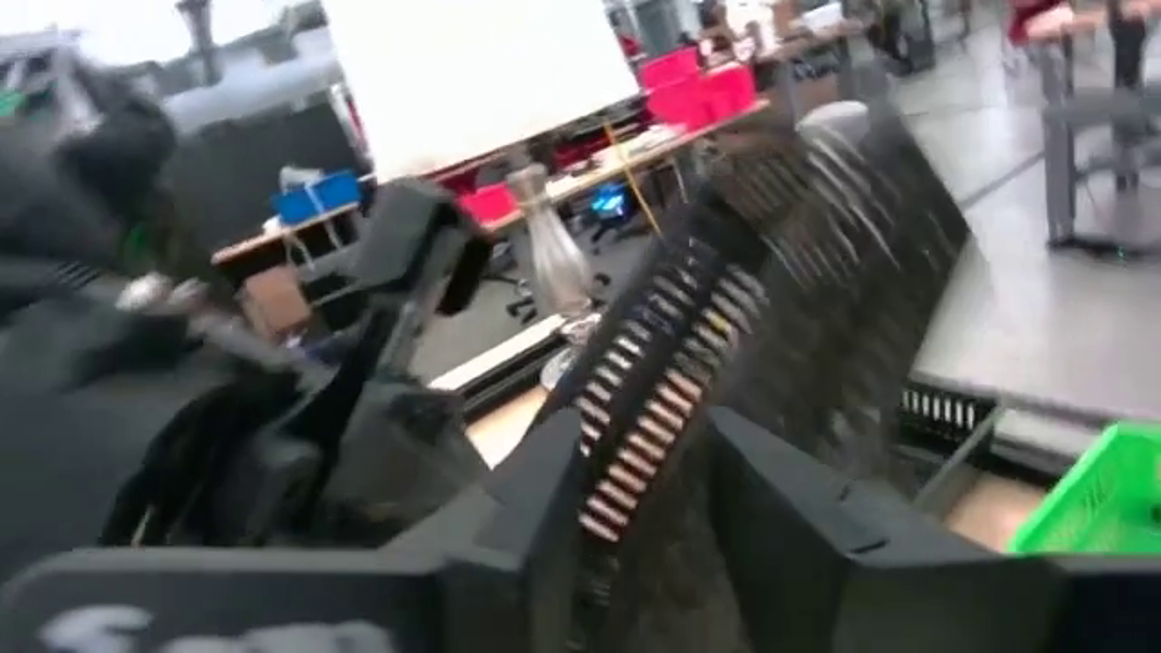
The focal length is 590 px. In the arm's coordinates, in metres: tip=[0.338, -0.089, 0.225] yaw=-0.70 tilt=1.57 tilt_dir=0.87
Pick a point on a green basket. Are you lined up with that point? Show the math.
Green basket: at (1098, 514)
Where the gripper would land, going straight down: (639, 431)
Offset right in the image ~ 0.187 m
Offset up in the image ~ 0.146 m (measured parallel to the ground, though from here the point appears below the landing spot)
Image right, in the arm's axes = (cos(yaw), sin(yaw)) = (cos(-0.70), sin(-0.70)) = (0.765, -0.644)
Image up, in the arm's axes = (-sin(yaw), cos(yaw)) = (0.644, 0.765)
Move = offset right * image right + offset up * image up = 0.187 * (0.765, -0.644) + 0.146 * (0.644, 0.765) = (0.237, -0.009) m
Goal = tip + move = (0.338, -0.089) + (0.237, -0.009) = (0.575, -0.098) m
Length of the move = sqrt(0.237**2 + (-0.009)**2) = 0.237 m
Lined up (within 0.02 m)? 0.237 >= 0.02, so no
